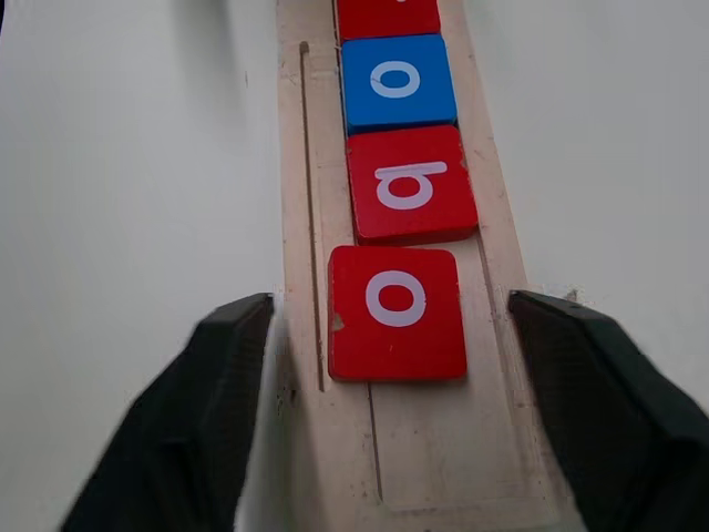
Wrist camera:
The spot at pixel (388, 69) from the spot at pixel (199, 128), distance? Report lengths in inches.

Roughly 2.1 inches.

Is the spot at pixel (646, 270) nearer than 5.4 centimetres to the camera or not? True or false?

false

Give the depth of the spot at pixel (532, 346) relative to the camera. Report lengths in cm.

The spot at pixel (532, 346) sits about 9.2 centimetres away.

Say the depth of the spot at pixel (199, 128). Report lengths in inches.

Close to 4.8 inches.

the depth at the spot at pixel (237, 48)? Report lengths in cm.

About 12.9 centimetres.

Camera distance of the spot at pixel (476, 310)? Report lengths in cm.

Roughly 10.0 centimetres.

